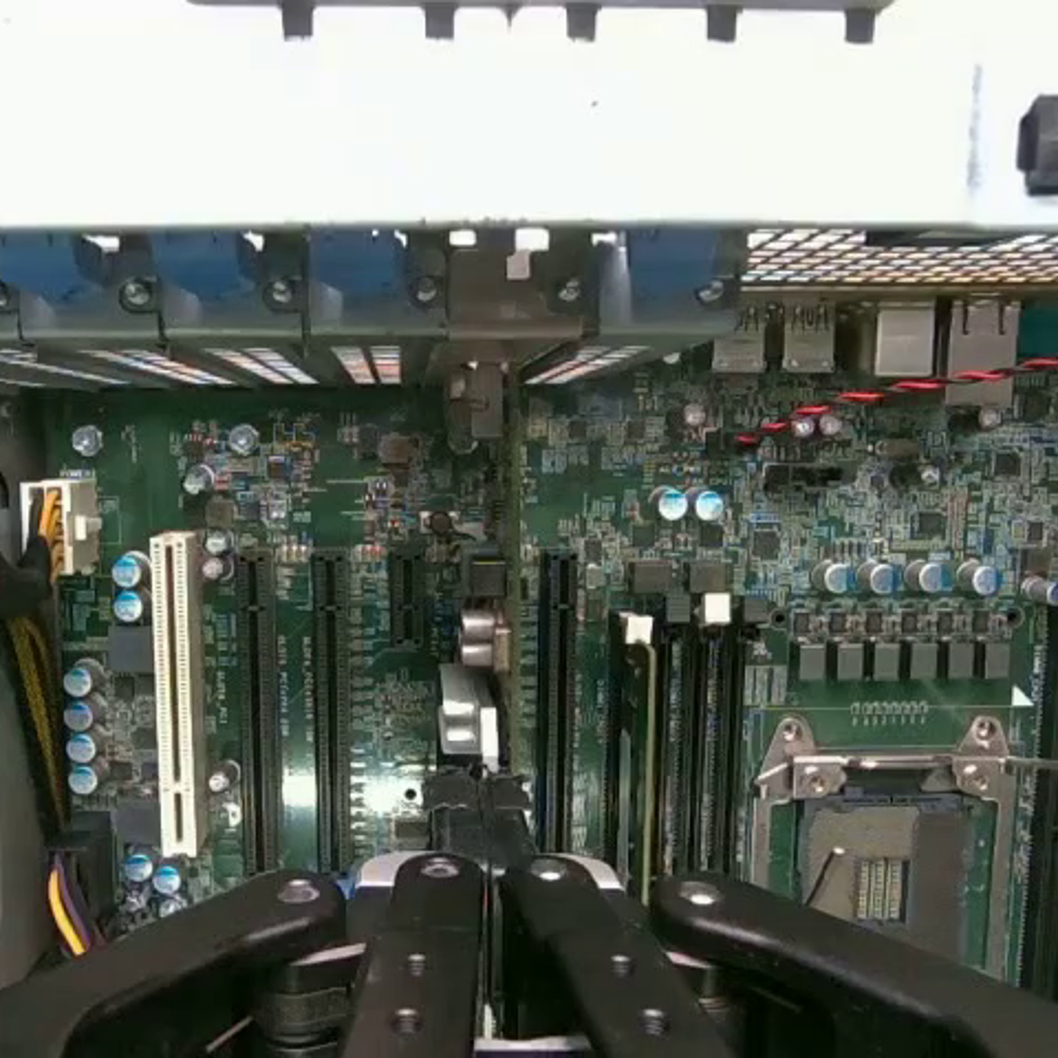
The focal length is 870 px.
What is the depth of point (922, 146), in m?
0.083
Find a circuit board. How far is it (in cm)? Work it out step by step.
Position in the image: (761, 649)
Edge pixels: (63, 627), (1043, 676)
Apparent size = √((1043 − 63)² + (676 − 627)²) = 981 px
True size ≈ 27.5 cm
Depth = focal length × true size ÷ apparent size = 870 × 27.5 ÷ 981 = 24.4 cm
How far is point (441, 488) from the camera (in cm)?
23.5
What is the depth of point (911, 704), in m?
0.244
